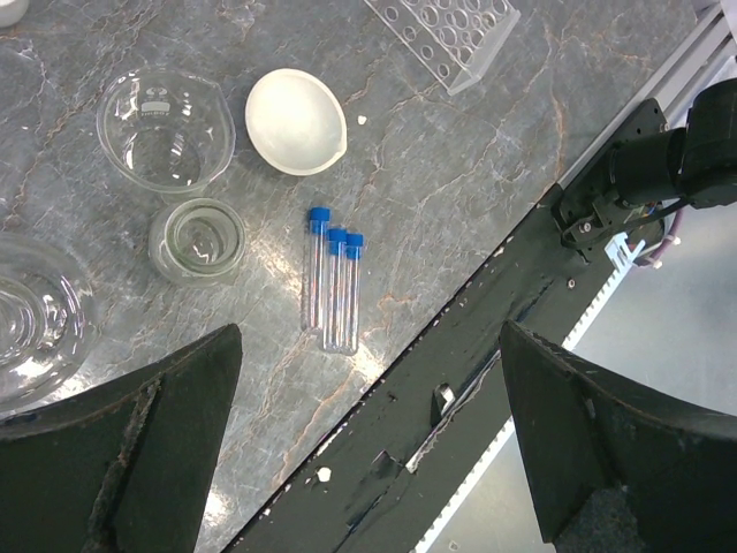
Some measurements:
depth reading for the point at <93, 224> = 248 mm.
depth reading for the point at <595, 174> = 426 mm.
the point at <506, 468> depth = 384 mm.
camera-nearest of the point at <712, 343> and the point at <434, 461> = The point at <434, 461>.
